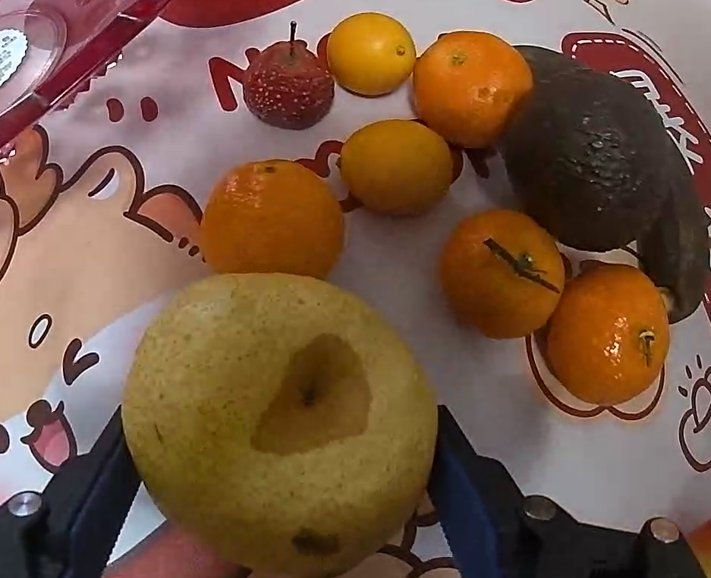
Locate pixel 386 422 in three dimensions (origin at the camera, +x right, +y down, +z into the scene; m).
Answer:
(0.007, 0.026, 0.089)

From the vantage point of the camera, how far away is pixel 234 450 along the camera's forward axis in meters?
0.076

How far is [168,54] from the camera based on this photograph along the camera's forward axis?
0.171m

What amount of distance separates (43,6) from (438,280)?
0.776ft

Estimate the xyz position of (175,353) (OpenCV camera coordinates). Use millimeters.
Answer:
(-33, 12, 81)

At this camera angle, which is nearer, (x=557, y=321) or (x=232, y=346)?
(x=232, y=346)

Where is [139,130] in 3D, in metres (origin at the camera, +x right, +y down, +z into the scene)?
(-0.080, -0.061, 0.157)

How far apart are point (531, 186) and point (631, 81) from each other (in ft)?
0.540

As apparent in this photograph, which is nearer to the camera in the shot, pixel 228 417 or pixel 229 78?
pixel 228 417

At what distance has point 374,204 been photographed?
0.479ft

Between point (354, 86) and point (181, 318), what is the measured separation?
0.119 meters

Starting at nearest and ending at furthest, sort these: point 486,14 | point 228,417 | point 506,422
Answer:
point 228,417 → point 506,422 → point 486,14

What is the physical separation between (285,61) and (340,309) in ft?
0.315

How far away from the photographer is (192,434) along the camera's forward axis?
76 mm

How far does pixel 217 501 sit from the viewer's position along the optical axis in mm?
75

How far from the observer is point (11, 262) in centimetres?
13.4

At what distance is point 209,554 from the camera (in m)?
0.118

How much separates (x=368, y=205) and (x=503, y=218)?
0.143ft

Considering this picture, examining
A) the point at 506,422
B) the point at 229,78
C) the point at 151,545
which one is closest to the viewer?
the point at 151,545

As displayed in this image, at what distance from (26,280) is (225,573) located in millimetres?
118

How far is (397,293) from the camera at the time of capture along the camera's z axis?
15.2 centimetres

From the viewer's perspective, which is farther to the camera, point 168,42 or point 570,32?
point 570,32

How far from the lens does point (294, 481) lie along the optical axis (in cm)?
7.7
